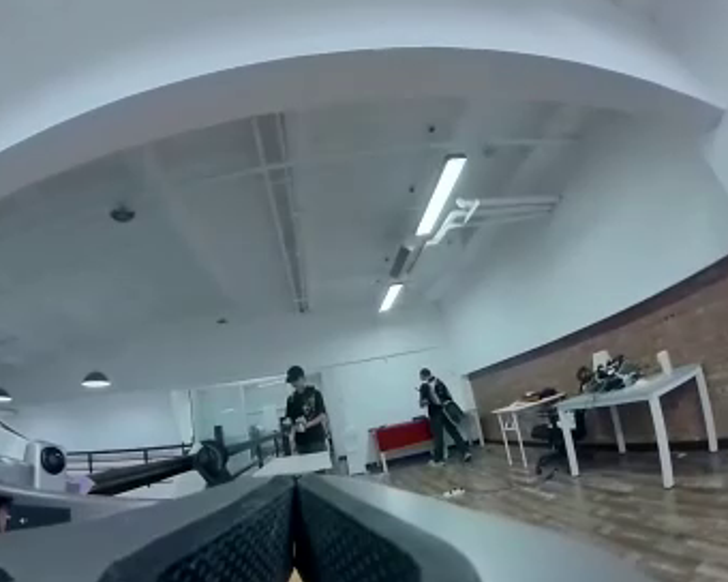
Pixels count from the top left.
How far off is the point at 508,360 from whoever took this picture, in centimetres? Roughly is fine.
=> Roughly 508 cm.
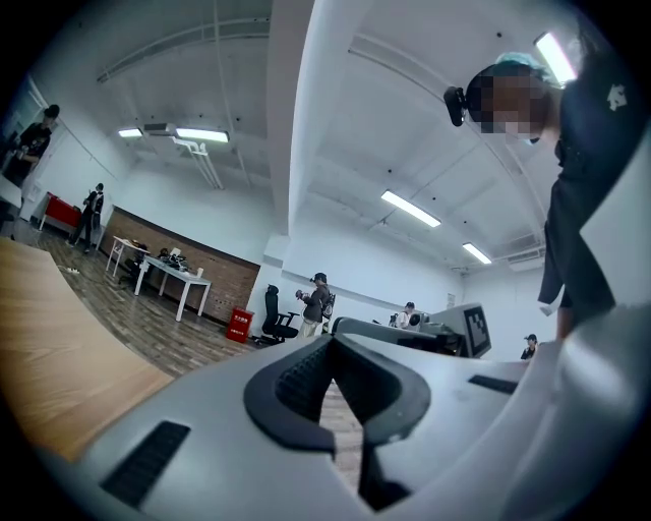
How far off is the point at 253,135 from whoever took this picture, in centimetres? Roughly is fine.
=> Roughly 212 cm.
